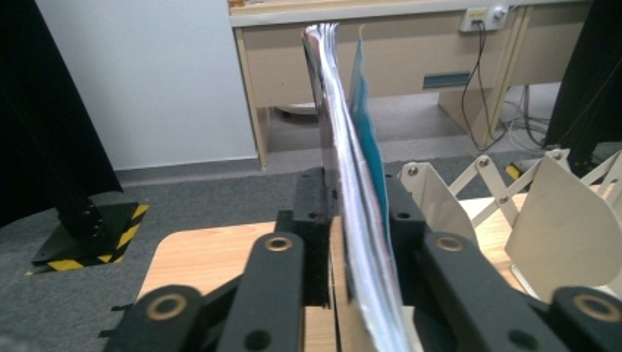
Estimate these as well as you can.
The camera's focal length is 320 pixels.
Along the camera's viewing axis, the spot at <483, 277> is 62 mm out.
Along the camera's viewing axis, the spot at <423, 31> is 1333 mm out.
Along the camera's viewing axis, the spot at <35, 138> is 1071 mm out.
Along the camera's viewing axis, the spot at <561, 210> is 277 mm out.
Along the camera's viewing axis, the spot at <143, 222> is 1397 mm out.
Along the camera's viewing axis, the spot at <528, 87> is 1748 mm out.
